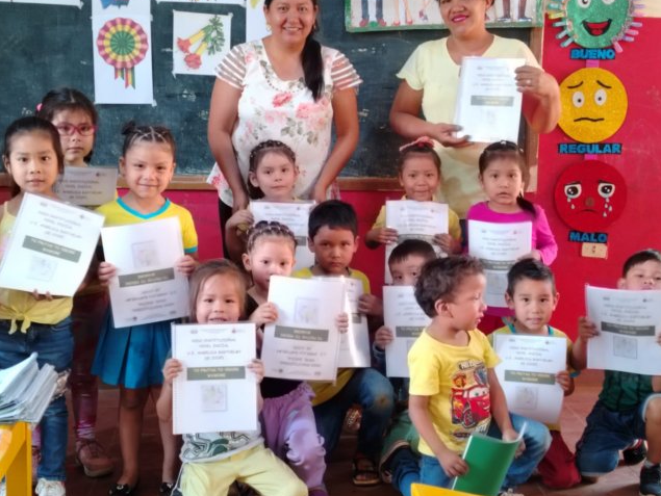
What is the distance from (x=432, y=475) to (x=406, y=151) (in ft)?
4.07

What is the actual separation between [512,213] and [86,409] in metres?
1.71

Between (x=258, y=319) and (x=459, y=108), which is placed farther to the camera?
(x=459, y=108)

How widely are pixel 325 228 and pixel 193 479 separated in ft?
3.05

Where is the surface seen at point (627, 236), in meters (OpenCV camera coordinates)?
(1.42, -0.05, 4.04)

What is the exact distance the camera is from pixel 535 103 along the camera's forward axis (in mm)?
3309

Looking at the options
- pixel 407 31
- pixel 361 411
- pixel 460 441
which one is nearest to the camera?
pixel 460 441

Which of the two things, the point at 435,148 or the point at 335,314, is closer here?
the point at 335,314

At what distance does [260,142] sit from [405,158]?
0.55 meters

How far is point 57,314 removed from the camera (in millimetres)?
2686

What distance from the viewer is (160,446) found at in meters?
3.29

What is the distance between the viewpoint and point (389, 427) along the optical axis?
2.99m

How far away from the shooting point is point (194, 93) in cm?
378

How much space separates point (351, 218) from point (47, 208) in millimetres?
992

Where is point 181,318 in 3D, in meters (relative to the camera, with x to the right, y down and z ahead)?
(-0.49, 0.23, 2.81)

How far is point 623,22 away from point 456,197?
1305 millimetres

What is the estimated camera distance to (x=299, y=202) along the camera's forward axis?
299 centimetres

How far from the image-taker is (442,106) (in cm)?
333

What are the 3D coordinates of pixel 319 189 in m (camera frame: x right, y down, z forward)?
(-0.04, -0.22, 3.19)

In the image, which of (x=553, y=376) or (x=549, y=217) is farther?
(x=549, y=217)

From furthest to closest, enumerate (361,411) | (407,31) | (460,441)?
(407,31)
(361,411)
(460,441)

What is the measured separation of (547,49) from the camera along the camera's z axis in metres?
3.88

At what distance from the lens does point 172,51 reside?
3.74 meters
